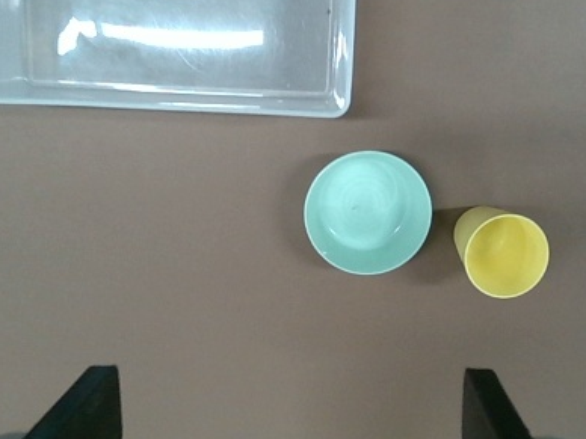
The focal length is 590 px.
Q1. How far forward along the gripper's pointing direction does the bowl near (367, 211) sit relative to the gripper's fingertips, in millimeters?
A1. Only counting the approach direction, the bowl near (367, 211) is forward of the fingertip plane by 430 mm.

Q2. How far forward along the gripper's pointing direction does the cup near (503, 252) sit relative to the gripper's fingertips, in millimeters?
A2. Only counting the approach direction, the cup near (503, 252) is forward of the fingertip plane by 404 mm.

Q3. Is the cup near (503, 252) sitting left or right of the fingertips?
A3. The side of the gripper that the cup near (503, 252) is on is the right.

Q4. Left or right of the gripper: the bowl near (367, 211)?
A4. To reach the bowl near (367, 211), the hand has to go right.

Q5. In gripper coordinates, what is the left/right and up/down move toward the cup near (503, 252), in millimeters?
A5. The in-plane displacement from the gripper axis to the cup near (503, 252) amounts to 181 mm to the right and 41 mm down.

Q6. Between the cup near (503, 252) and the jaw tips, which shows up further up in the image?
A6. In the image, the cup near (503, 252) appears further up.

